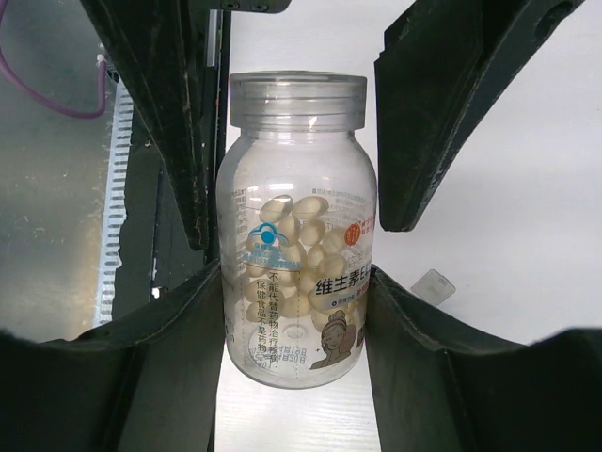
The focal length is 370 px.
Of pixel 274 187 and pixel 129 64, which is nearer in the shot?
pixel 129 64

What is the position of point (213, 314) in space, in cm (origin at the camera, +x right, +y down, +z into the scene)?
(-2.8, 2.8, 11.7)

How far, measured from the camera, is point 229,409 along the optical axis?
1.221 feet

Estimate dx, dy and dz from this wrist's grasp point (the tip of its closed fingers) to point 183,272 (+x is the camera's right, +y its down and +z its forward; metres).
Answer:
(-0.128, 0.034, 0.256)

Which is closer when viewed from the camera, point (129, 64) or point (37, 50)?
point (129, 64)

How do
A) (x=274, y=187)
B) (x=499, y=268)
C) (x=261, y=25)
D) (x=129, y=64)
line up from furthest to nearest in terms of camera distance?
1. (x=261, y=25)
2. (x=499, y=268)
3. (x=274, y=187)
4. (x=129, y=64)

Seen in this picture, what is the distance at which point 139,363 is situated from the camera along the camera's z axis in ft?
0.220

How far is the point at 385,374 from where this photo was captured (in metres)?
0.101

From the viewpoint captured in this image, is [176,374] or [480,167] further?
[480,167]

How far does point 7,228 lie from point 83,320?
0.512 ft

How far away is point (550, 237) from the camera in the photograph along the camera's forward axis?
36.0cm

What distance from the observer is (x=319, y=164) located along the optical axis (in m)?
0.097

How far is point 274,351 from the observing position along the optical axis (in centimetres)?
11.1

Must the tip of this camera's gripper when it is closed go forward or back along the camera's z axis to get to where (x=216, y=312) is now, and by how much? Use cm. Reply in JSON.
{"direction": "back", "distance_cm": 2.7}

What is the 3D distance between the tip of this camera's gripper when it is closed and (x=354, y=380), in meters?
0.256

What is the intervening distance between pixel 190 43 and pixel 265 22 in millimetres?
431

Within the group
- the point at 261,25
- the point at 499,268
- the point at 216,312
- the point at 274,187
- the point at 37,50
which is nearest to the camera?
the point at 274,187

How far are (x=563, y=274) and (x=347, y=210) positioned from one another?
0.350m

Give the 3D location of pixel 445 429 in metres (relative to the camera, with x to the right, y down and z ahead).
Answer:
(0.025, 0.036, 0.065)

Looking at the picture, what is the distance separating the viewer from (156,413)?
0.075 m

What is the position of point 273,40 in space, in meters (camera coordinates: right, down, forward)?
(-0.035, -0.223, 0.444)

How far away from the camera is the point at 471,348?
6.4 cm

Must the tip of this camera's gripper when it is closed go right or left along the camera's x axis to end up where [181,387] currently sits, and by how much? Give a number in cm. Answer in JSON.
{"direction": "left", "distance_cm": 2.7}

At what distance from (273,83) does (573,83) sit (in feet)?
1.413

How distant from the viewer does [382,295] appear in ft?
0.351

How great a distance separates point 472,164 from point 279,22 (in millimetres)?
283
